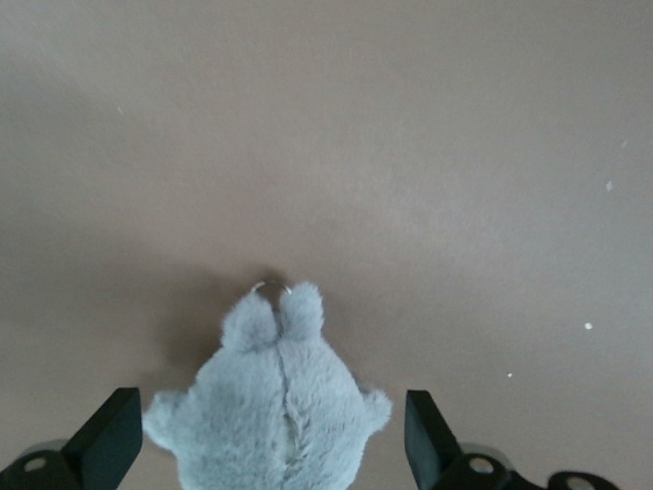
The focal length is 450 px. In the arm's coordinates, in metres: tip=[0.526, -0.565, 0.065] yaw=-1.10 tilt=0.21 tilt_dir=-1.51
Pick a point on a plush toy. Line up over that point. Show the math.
Plush toy: pixel (274, 425)
Where the gripper would land: (272, 411)
Offset right in the picture ~ 0.001 m
Offset up in the picture ~ -0.005 m
Picture right, in the arm's axes = (cos(yaw), sin(yaw)) = (cos(-1.10), sin(-1.10)) = (0.454, -0.891)
Picture up, in the arm's axes = (-sin(yaw), cos(yaw)) = (0.891, 0.454)
Move = offset right * picture right + offset up * picture up = 0.001 * (0.454, -0.891) + (-0.005) * (0.891, 0.454) = (-0.004, -0.003) m
Target = tip + move = (0.526, -0.565) + (-0.004, -0.003) = (0.522, -0.568) m
Length of the move = sqrt((-0.004)**2 + (-0.003)**2) = 0.005 m
Lined up before moving (within 0.02 m)? 0.005 < 0.02, so yes
